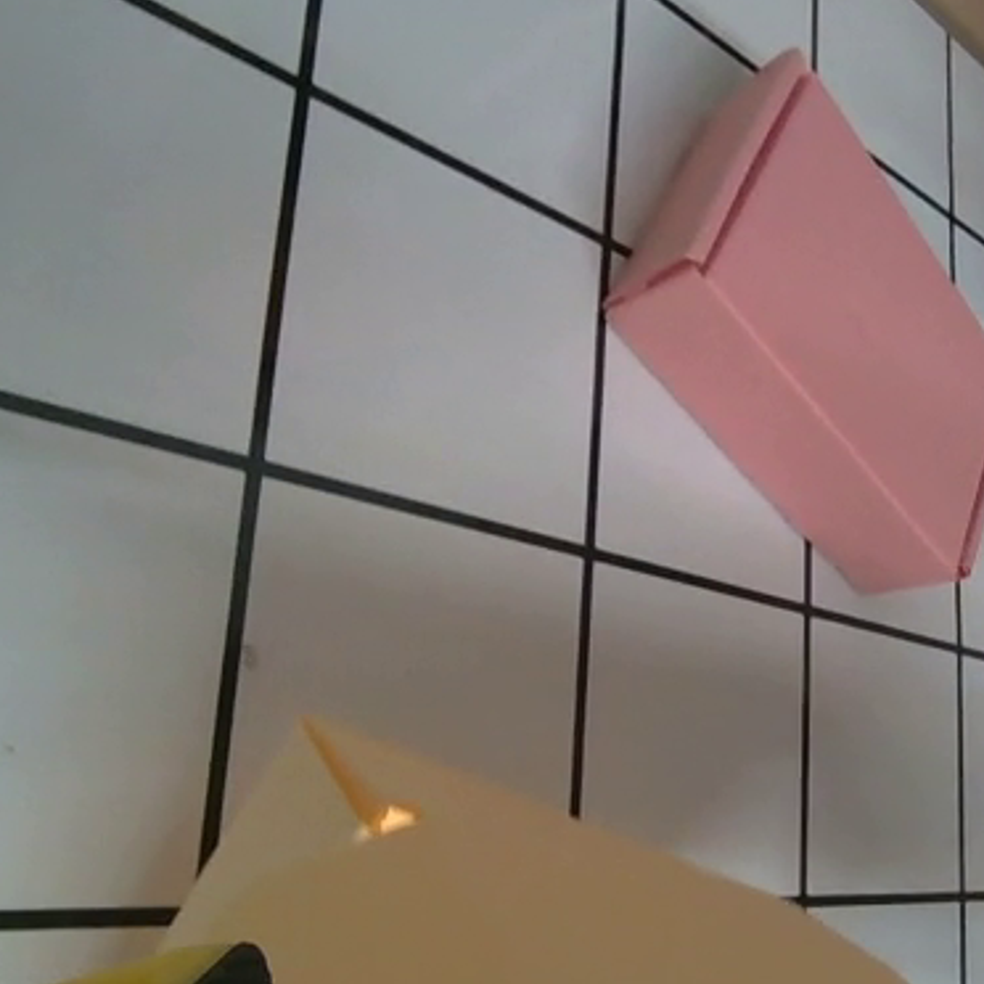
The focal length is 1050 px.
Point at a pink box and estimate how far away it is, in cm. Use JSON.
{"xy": [786, 297], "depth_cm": 31.6}
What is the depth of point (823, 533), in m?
0.367
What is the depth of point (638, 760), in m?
0.309
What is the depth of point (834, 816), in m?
0.368
